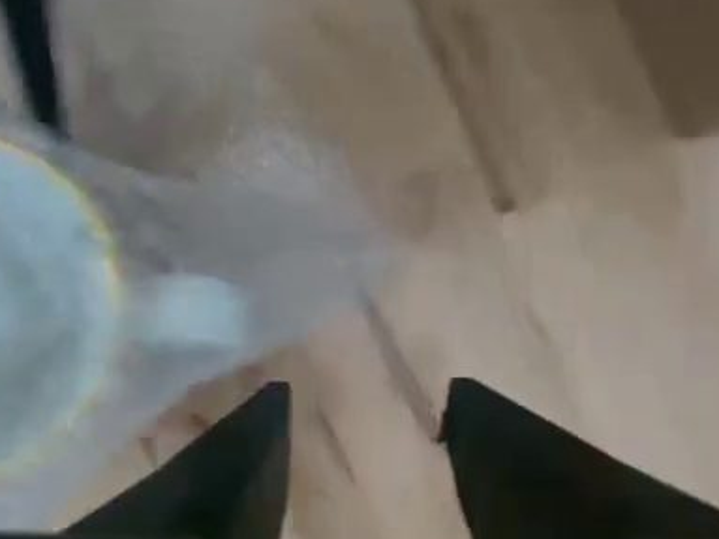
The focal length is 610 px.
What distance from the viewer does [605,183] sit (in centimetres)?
28.3

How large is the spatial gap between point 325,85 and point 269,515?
0.730ft

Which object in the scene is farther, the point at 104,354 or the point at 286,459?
the point at 104,354

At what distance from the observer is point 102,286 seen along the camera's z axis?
144 mm

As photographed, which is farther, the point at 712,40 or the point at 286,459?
the point at 712,40

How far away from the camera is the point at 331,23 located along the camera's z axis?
27.5cm

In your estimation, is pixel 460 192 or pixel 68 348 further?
pixel 460 192

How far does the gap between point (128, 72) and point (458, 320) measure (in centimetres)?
17.7

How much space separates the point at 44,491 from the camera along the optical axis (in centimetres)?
22.8

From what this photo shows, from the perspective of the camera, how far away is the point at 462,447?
0.320ft

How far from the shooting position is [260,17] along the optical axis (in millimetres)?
270

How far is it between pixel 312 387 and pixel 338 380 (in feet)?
0.037

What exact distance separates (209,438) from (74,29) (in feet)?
0.795

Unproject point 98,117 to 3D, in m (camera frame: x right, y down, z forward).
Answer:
(-0.111, -0.064, 0.253)

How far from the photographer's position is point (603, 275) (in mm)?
277

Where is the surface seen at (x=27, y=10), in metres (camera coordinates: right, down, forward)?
(-0.075, -0.059, 0.134)

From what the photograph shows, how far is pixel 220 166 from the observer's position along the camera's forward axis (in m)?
0.258

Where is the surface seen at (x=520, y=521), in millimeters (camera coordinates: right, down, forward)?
(20, 32, 77)

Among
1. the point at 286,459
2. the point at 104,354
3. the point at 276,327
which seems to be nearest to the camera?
the point at 286,459

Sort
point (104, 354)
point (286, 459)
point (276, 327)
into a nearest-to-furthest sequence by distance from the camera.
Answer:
point (286, 459) → point (104, 354) → point (276, 327)

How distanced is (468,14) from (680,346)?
0.575 ft

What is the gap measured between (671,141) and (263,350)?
207 mm

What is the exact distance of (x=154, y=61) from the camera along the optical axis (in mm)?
260
